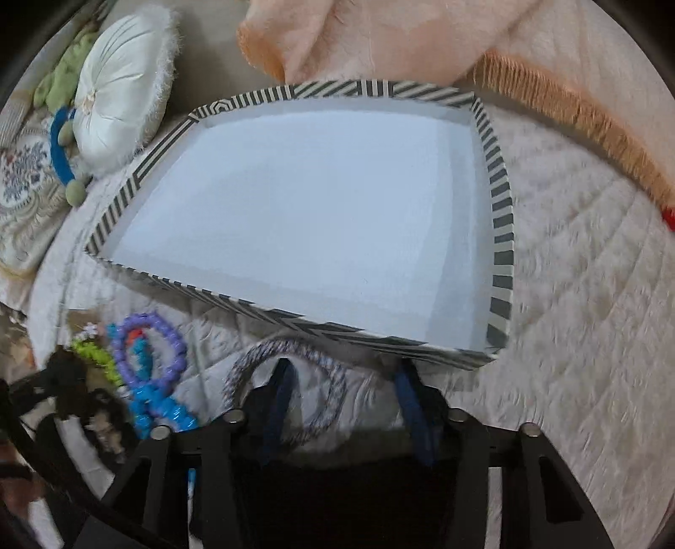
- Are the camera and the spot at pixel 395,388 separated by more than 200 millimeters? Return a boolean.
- False
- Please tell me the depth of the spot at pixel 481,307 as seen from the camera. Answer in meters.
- The depth is 0.116 meters.
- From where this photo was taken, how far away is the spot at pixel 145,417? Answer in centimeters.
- Depth: 11.1 centimeters.
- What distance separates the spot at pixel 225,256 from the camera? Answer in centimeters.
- The spot at pixel 225,256 sits about 16.0 centimeters away.
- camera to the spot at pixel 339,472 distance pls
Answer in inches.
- About 4.0 inches from the camera.
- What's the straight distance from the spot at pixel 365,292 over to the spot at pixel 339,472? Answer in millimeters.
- Around 91 millimeters.
